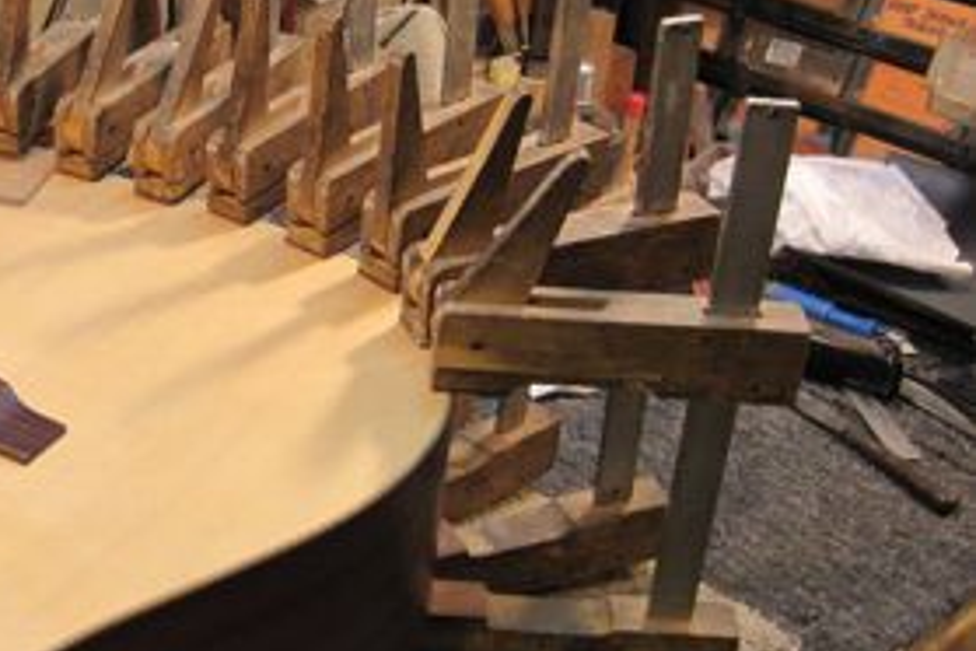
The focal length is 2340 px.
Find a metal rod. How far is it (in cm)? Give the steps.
Location: (722, 302)
Edges: (669, 617), (774, 99)
Size in pixels = √((774 - 669)² + (617 - 99)²) = 529 px
Physical size ≈ 23.5 cm
Depth = focal length × physical size / size in pixels = 2340 × 23.5 / 529 = 104.0 cm
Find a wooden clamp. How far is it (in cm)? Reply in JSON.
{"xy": [655, 362], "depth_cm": 104.2}
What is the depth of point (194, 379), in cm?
106.2
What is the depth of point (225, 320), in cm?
110.3
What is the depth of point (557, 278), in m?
1.080
